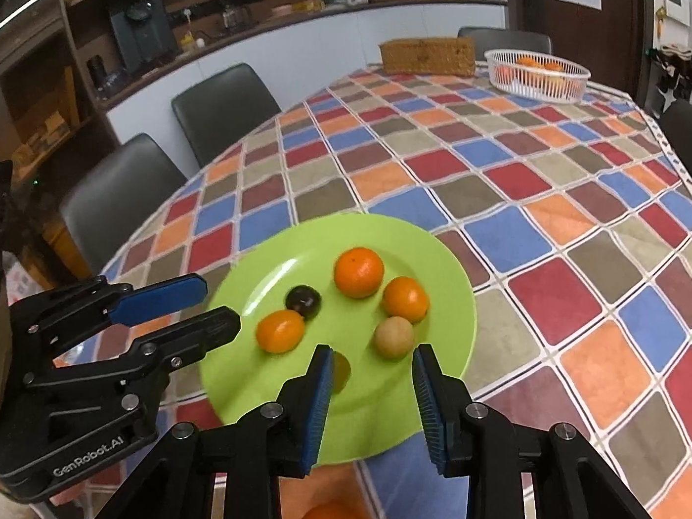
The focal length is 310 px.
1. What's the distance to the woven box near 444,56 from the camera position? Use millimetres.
approximately 635 mm
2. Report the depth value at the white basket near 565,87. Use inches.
approximately 18.8 in
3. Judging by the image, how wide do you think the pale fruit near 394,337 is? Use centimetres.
approximately 2.7 cm
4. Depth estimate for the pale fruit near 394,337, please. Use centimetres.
approximately 19.5 cm
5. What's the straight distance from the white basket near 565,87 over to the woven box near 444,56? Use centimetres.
approximately 32.4 cm
